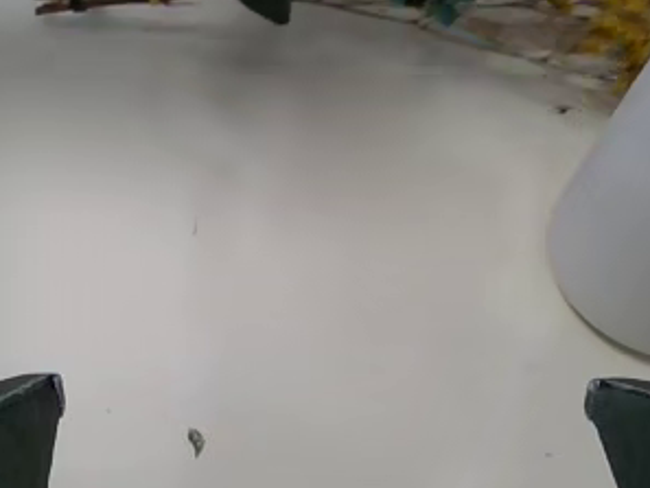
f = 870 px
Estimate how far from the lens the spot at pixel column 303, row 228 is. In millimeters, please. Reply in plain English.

The spot at pixel column 303, row 228 sits 320 millimeters from the camera.

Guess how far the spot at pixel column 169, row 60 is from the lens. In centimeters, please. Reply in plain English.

Measured from the camera, the spot at pixel column 169, row 60 is 36.3 centimeters away.

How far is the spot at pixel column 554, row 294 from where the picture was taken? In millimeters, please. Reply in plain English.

The distance between the lens and the spot at pixel column 554, row 294 is 314 millimeters.

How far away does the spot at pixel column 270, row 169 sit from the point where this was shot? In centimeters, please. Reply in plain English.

Seen from the camera, the spot at pixel column 270, row 169 lies at a depth of 33.5 centimeters.

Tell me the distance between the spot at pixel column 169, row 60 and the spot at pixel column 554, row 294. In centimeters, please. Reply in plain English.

The straight-line distance between the spot at pixel column 169, row 60 and the spot at pixel column 554, row 294 is 18.0 centimeters.

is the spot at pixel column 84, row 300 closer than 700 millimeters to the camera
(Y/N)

Y.

